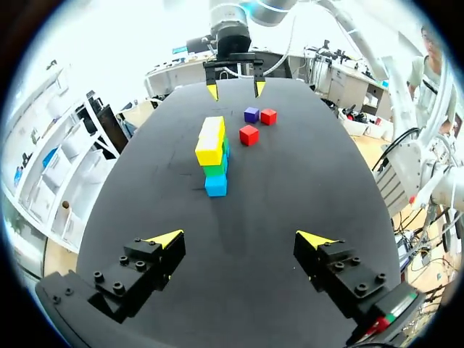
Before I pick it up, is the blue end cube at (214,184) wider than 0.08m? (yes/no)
No
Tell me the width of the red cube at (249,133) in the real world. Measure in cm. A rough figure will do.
4cm
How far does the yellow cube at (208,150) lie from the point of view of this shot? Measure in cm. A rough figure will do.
20cm
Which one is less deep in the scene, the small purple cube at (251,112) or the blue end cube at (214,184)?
The blue end cube
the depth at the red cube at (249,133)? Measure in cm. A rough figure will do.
31cm
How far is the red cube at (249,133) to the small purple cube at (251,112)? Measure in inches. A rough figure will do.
4in
